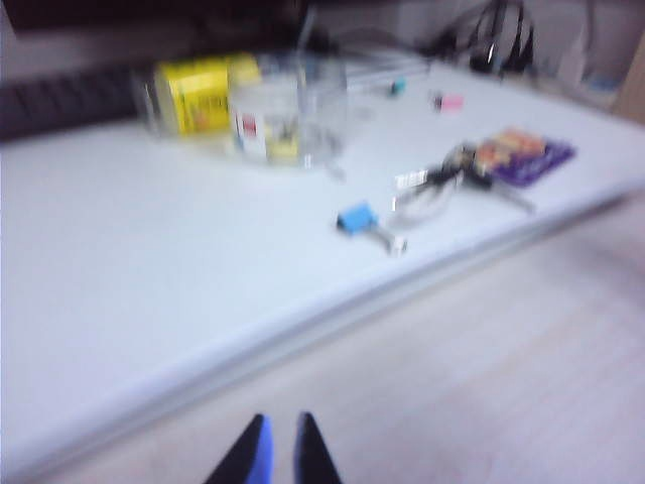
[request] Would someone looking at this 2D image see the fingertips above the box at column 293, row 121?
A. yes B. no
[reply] B
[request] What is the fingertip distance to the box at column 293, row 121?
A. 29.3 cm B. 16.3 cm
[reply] A
